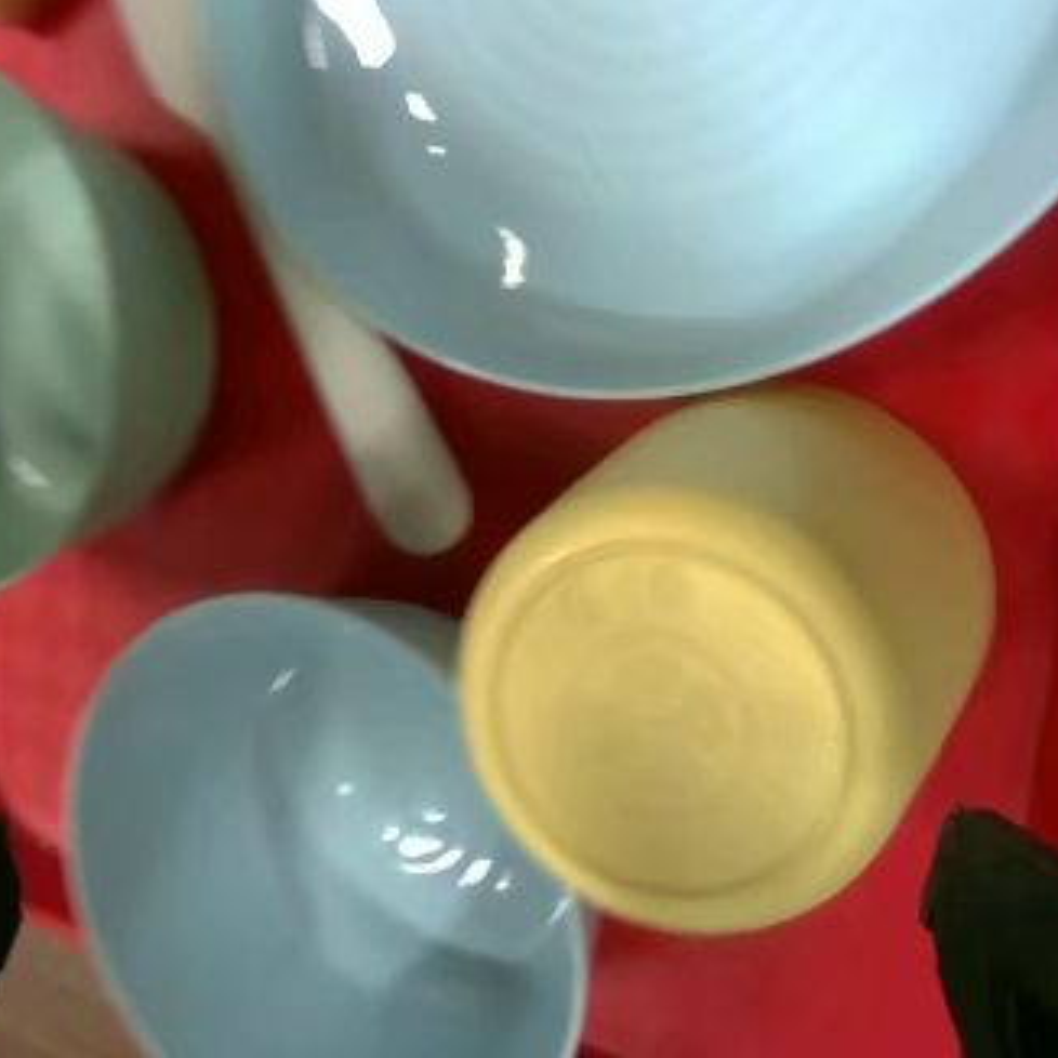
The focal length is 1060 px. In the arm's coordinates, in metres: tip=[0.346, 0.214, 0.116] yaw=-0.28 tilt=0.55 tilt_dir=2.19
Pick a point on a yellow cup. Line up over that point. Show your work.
Yellow cup: pixel (728, 621)
Where the gripper would land: (596, 730)
Gap right in the picture ≈ 0.016 m
Gap up in the picture ≈ 0.015 m
Picture right, in the arm's axes = (cos(yaw), sin(yaw)) = (cos(-0.28), sin(-0.28)) = (0.961, -0.276)
Picture up, in the arm's axes = (-sin(yaw), cos(yaw)) = (0.276, 0.961)
Move = gap right · picture right + gap up · picture up = 0.016 · (0.961, -0.276) + 0.015 · (0.276, 0.961) = (0.020, 0.010) m
New position = tip + move = (0.346, 0.214) + (0.020, 0.010) = (0.366, 0.224) m
Distance to move = √(0.020² + 0.010²) = 0.022 m
Lined up before the move (within 0.02 m)? 0.022 ≥ 0.02, so no
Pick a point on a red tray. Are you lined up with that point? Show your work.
Red tray: pixel (1046, 374)
Where the gripper would land: (596, 730)
Gap right in the picture ≈ 0.051 m
Gap up in the picture ≈ 0.044 m
Picture right, in the arm's axes = (cos(yaw), sin(yaw)) = (cos(-0.28), sin(-0.28)) = (0.961, -0.276)
Picture up, in the arm's axes = (-sin(yaw), cos(yaw)) = (0.276, 0.961)
Move = gap right · picture right + gap up · picture up = 0.051 · (0.961, -0.276) + 0.044 · (0.276, 0.961) = (0.061, 0.028) m
New position = tip + move = (0.346, 0.214) + (0.061, 0.028) = (0.407, 0.242) m
Distance to move = √(0.061² + 0.028²) = 0.067 m
Lined up (within 0.02 m)? 0.067 ≥ 0.02, so no
